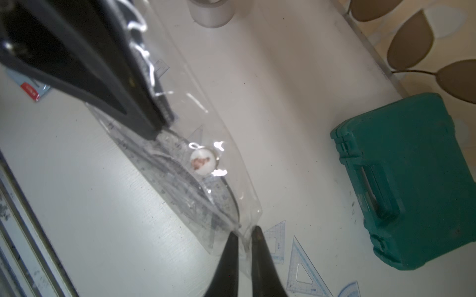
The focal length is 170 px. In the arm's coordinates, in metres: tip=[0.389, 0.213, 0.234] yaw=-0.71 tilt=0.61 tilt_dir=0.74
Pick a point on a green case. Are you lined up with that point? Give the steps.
Green case: pixel (412, 180)
Spot straight below the gripper: (233, 191)
Error right in the image ≈ 0.295 m
Error up in the image ≈ 0.024 m
Image right, in the arm's axes = (cos(yaw), sin(yaw)) = (cos(-0.71), sin(-0.71)) = (0.758, -0.652)
Image up, in the arm's axes = (-sin(yaw), cos(yaw)) = (0.652, 0.758)
Move = error right · image right + error up · image up = 0.295 · (0.758, -0.652) + 0.024 · (0.652, 0.758) = (0.239, -0.174) m
New position = tip + move = (0.389, 0.213) + (0.239, -0.174) = (0.628, 0.039) m
Length of the move = √(0.239² + (-0.174)²) = 0.296 m
Lined up (within 0.02 m)? 0.296 ≥ 0.02, so no
